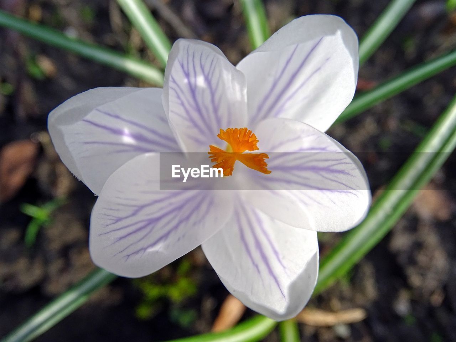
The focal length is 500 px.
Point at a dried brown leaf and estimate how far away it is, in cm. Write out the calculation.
Position in the image: (330, 317)
Edge pixels: (296, 317), (367, 315)
Apparent span = √((367 − 296)² + (317 − 315)²) = 71 px
Physical span ≈ 2.5 cm
Depth = focal length × physical span / apparent span = 500 × 2.5 / 71 = 17.6 cm
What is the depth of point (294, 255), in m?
0.11
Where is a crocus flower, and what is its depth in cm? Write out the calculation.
Position in the image: (239, 143)
Edge pixels: (98, 197), (349, 102)
Apparent span = √((349 − 98)² + (197 − 102)²) = 268 px
Physical span ≈ 5.8 cm
Depth = focal length × physical span / apparent span = 500 × 5.8 / 268 = 10.8 cm
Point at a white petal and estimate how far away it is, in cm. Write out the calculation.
Position in the image: (149, 220)
Edge pixels: (91, 234), (229, 201)
Apparent span = √((229 − 91)² + (234 − 201)²) = 142 px
Physical span ≈ 3.0 cm
Depth = focal length × physical span / apparent span = 500 × 3.0 / 142 = 10.6 cm
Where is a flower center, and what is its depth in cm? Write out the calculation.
Position in the image: (237, 151)
Edge pixels: (209, 145), (267, 159)
Apparent span = √((267 − 209)² + (159 − 145)²) = 60 px
Physical span ≈ 1.3 cm
Depth = focal length × physical span / apparent span = 500 × 1.3 / 60 = 10.8 cm
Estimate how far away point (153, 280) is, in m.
0.17
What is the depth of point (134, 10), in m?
0.14
